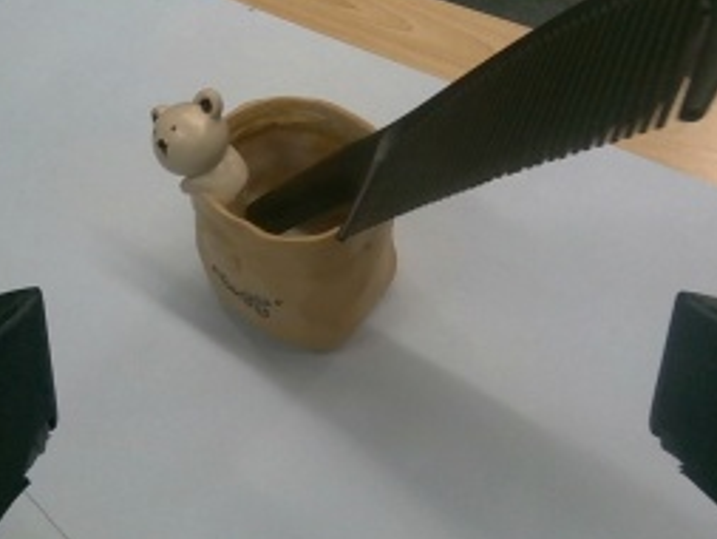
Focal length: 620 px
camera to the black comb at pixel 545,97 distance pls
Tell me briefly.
About 13.2 centimetres.
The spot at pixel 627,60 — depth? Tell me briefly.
Somewhere near 11.7 centimetres.
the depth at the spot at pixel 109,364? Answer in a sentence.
Its depth is about 26.2 centimetres.
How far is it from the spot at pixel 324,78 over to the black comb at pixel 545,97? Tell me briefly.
~26.1 centimetres
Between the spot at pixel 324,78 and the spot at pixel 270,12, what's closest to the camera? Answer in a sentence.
The spot at pixel 324,78 is in front.
